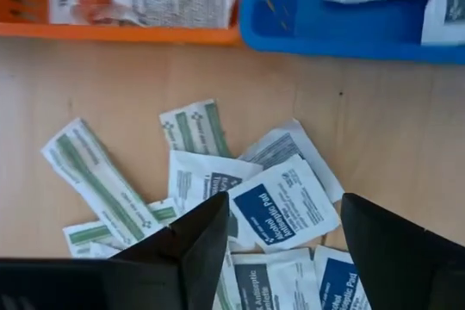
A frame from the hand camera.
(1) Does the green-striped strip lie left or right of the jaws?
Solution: left
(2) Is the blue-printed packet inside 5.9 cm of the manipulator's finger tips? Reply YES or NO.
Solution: YES
